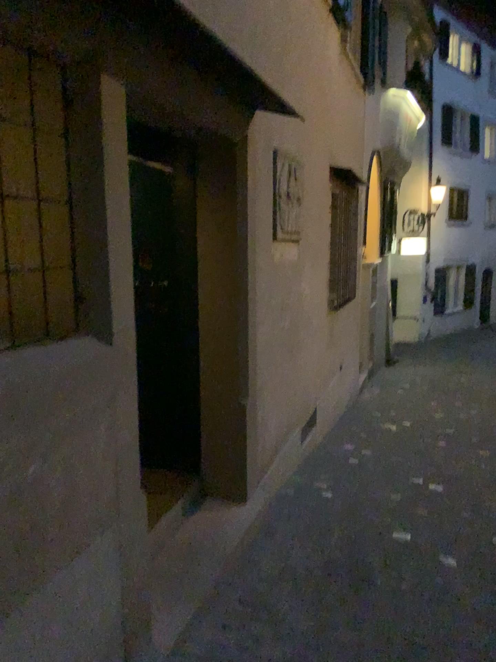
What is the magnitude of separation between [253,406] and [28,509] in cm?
201

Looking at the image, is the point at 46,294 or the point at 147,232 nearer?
the point at 46,294

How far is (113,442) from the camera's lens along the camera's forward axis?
1875mm

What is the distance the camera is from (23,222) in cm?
174

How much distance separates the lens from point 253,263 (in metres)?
3.30

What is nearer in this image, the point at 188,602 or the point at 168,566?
the point at 188,602

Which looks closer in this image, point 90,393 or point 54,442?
point 54,442

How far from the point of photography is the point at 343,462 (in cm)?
495

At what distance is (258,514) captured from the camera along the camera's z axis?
11.1 feet

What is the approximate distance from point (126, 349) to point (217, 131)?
1.38m

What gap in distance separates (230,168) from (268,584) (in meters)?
2.21

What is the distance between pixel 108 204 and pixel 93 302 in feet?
1.04

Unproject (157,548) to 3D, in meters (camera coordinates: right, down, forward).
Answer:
(-0.47, 1.18, 2.89)

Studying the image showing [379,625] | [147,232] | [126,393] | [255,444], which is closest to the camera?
[126,393]

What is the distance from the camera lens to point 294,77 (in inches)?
162

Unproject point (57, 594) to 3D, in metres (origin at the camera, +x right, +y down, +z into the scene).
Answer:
(-0.55, 0.79, 1.61)

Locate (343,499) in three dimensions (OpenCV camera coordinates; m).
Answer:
(0.71, 1.30, 4.07)

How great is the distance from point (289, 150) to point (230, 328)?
59.2 inches

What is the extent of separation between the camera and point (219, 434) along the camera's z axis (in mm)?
3303

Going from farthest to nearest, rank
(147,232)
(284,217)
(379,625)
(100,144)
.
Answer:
(284,217) > (147,232) > (379,625) > (100,144)

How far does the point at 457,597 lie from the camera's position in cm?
277

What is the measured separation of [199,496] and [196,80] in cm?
230

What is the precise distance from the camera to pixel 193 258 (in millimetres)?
3178
